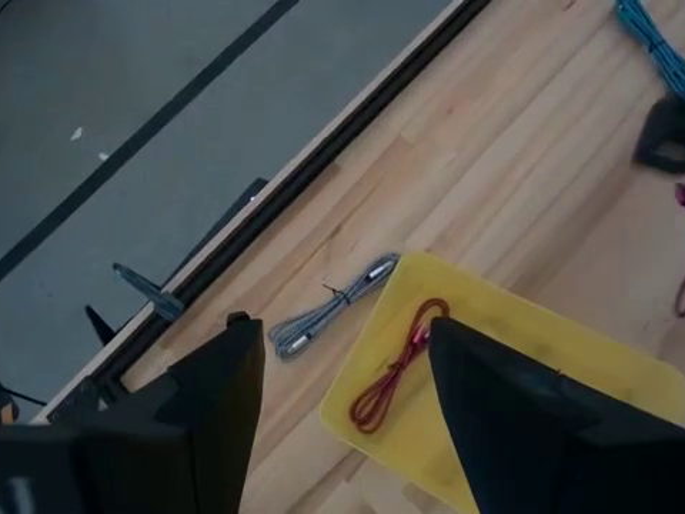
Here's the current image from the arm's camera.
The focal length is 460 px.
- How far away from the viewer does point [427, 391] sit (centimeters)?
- Close to 46.5 centimeters.
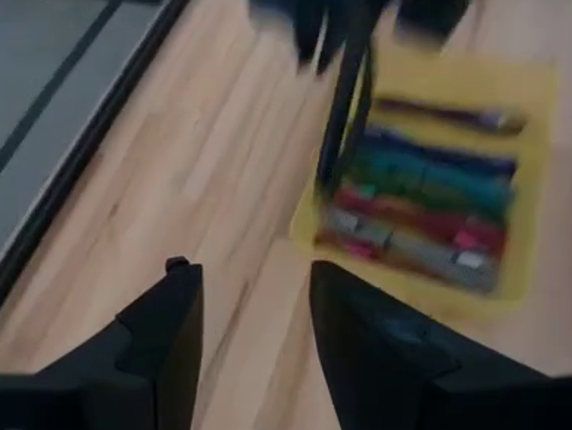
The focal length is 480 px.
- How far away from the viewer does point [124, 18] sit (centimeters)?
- Close to 213.1 centimeters.
